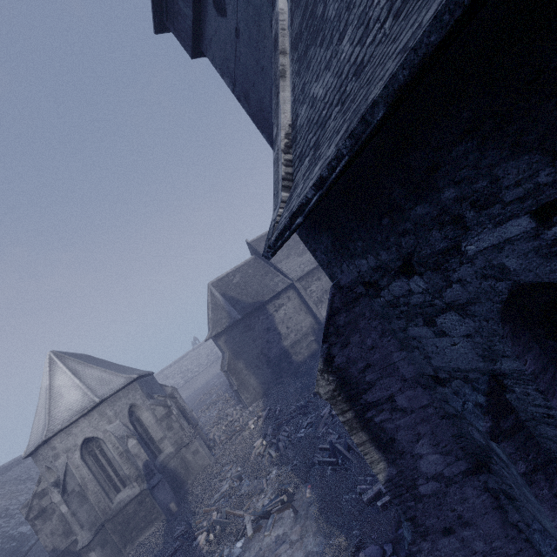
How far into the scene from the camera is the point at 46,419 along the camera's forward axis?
15336mm

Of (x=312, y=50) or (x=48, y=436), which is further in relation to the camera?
(x=48, y=436)

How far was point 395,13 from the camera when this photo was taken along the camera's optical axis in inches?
83.7

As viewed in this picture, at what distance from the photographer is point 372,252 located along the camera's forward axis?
3.42 meters

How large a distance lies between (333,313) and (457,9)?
11.0 ft

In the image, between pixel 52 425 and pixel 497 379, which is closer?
pixel 497 379

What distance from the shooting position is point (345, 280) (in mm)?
4043

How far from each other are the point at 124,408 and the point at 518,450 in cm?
1901

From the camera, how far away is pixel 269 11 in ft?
18.7

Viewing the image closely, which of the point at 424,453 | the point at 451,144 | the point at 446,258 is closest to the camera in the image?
the point at 451,144

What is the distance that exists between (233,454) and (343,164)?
18.8 m

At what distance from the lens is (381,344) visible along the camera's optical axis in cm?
402

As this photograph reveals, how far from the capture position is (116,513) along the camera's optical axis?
14.6m

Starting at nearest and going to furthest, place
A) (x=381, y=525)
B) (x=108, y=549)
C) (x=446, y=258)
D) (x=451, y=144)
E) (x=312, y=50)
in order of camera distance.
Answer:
(x=451, y=144), (x=446, y=258), (x=312, y=50), (x=381, y=525), (x=108, y=549)

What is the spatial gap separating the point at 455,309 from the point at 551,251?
1045 millimetres

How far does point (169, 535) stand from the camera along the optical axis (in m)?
13.0

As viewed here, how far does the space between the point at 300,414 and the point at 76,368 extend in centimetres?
1429

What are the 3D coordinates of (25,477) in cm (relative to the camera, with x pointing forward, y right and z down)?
(2684, -2437, 1917)

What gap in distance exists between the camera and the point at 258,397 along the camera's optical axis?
25.2 metres

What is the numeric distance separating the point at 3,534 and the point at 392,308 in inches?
1159

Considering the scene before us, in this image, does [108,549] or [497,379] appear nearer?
[497,379]

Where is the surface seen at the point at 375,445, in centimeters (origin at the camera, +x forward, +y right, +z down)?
(425, 148, 254)

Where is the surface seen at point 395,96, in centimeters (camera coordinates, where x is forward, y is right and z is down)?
(169, 71, -111)
